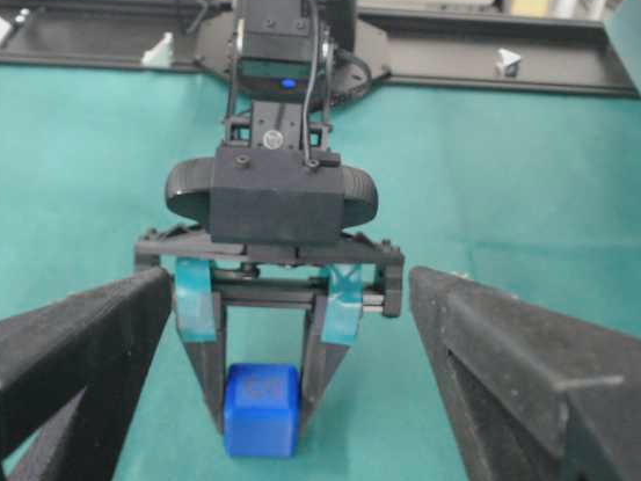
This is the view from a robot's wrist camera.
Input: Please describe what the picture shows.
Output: A black robot arm with tape on its gripper fingers is positioned at a blue block, while the dark fingers of another gripper appear in the foreground.
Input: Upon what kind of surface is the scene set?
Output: A green surface
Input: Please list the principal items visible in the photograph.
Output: Robot arm, gripper fingers, blue block, tape
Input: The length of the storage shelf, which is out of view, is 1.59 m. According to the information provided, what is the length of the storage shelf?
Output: The storage shelf is 1.59 m long.
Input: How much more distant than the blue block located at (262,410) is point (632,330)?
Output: 145 mm
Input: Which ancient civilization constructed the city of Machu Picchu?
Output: The Inca civilization
